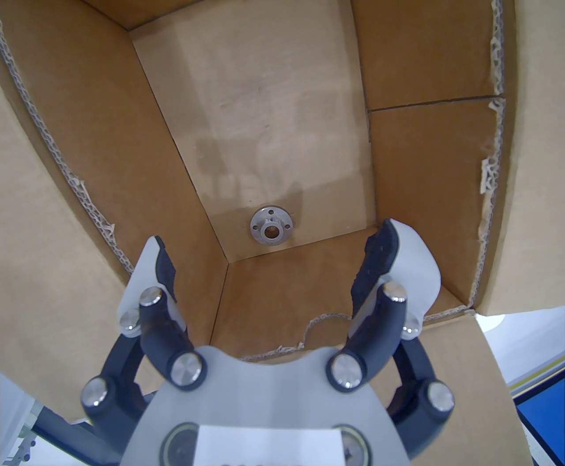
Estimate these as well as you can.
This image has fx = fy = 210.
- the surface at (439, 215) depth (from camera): 6.4 inches.
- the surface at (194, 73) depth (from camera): 8.1 inches.
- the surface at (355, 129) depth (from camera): 9.3 inches.
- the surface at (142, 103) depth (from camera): 7.4 inches.
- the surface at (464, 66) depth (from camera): 4.1 inches.
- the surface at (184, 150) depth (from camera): 9.4 inches.
